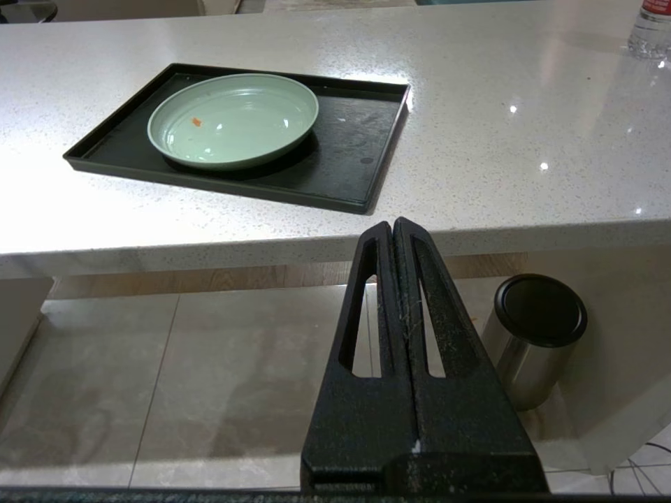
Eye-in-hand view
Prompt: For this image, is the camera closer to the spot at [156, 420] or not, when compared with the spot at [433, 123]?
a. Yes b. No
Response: b.

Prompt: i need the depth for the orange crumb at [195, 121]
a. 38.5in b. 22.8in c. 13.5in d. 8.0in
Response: b.

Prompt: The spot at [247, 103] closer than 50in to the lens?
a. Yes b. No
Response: a.

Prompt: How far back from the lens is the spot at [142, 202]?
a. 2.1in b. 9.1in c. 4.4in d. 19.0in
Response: d.

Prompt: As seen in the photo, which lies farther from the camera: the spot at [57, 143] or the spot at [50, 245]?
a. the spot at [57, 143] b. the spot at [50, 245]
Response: a.

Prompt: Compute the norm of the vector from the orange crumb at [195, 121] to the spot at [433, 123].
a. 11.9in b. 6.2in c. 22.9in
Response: a.

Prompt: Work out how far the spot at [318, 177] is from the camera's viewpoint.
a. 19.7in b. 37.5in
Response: a.

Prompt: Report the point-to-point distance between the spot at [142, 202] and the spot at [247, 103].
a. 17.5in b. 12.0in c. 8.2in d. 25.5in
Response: c.

